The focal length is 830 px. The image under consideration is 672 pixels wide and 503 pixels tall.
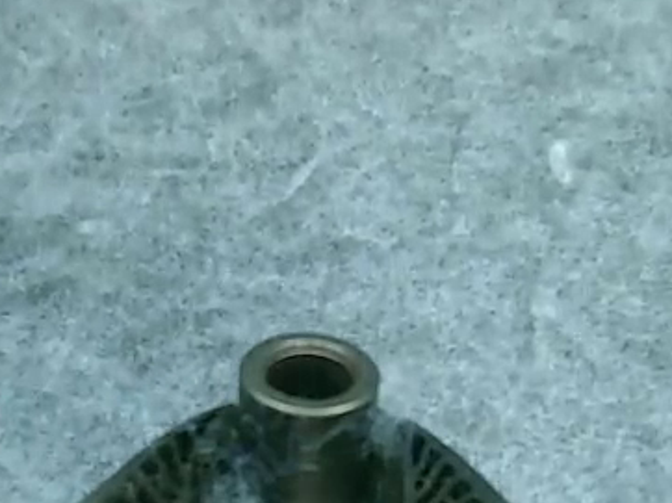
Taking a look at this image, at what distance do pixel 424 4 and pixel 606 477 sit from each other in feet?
0.34

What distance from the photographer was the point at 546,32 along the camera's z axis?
17.7cm

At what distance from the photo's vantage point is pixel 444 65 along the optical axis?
6.98 inches

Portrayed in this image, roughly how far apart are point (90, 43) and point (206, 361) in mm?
73

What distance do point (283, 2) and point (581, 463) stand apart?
114 mm

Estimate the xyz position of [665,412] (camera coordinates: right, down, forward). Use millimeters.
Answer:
(65, 32, 165)

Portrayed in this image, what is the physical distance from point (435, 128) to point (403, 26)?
23 millimetres

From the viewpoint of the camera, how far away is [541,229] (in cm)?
17.1

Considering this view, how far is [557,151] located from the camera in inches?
6.82

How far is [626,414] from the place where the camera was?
165 mm

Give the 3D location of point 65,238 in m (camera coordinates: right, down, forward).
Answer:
(-0.057, -0.003, 0.177)

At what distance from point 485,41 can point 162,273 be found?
0.274ft

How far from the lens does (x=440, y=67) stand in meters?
0.18

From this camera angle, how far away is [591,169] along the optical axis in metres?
0.17

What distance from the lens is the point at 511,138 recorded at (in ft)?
0.57

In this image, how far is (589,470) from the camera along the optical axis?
16.4 cm

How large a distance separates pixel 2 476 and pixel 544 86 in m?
0.14

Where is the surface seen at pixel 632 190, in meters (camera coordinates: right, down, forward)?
(0.061, -0.013, 0.171)
